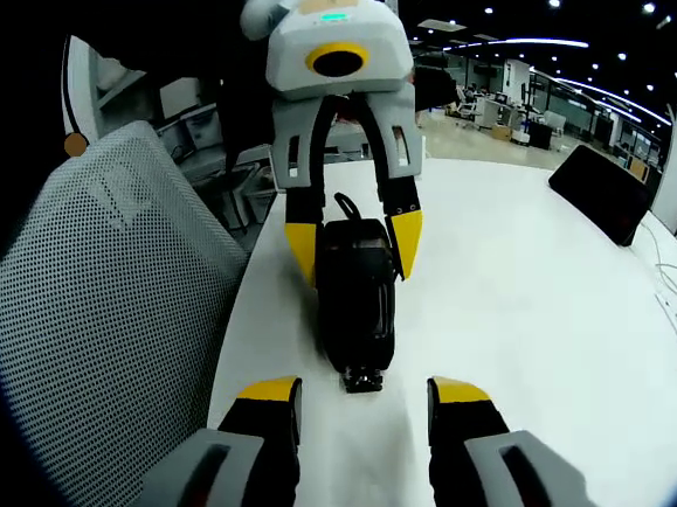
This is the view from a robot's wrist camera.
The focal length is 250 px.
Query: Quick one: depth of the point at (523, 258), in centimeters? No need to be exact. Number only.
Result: 22
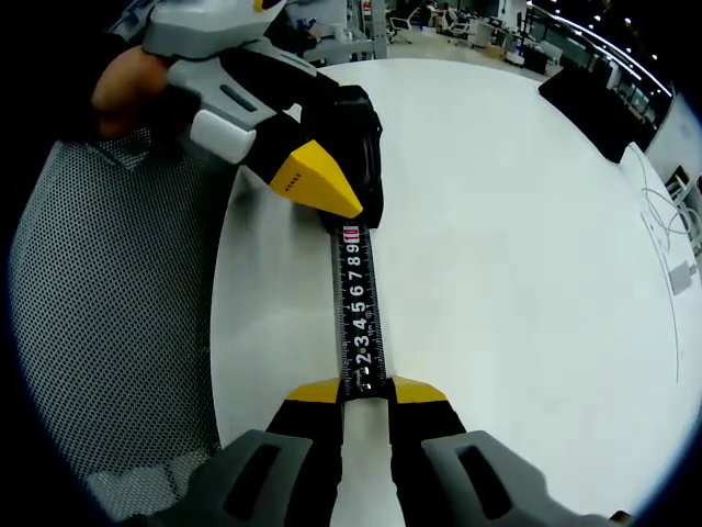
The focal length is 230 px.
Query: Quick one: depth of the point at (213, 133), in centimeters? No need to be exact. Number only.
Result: 8
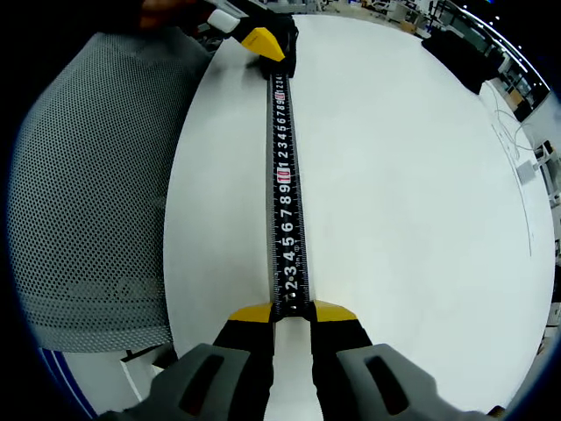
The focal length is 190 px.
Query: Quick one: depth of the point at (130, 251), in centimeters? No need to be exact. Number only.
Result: 12
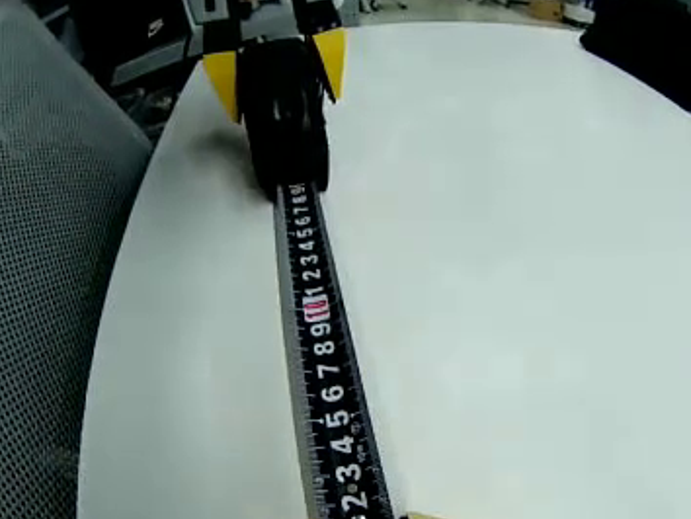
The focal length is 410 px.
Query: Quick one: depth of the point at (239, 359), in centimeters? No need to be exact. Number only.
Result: 17
